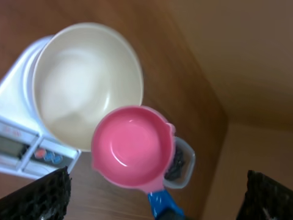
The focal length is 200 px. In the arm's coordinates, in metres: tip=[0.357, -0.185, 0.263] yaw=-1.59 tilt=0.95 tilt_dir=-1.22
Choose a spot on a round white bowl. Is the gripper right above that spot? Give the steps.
Round white bowl: at (83, 73)
Going straight down, the gripper lands at: (0, 115)
Offset right in the picture ~ 0.106 m
Offset up in the picture ~ 0.056 m
Picture right, in the arm's axes = (cos(yaw), sin(yaw)) = (cos(-1.59), sin(-1.59)) = (-0.019, -1.000)
Picture up, in the arm's axes = (-sin(yaw), cos(yaw)) = (1.000, -0.019)
Move = offset right * picture right + offset up * picture up = 0.106 * (-0.019, -1.000) + 0.056 * (1.000, -0.019) = (0.054, -0.107) m
Target = tip + move = (0.357, -0.185) + (0.054, -0.107) = (0.411, -0.292) m
Length of the move = sqrt(0.054**2 + (-0.107)**2) = 0.120 m
Lined up (within 0.02 m)? 0.120 >= 0.02, so no
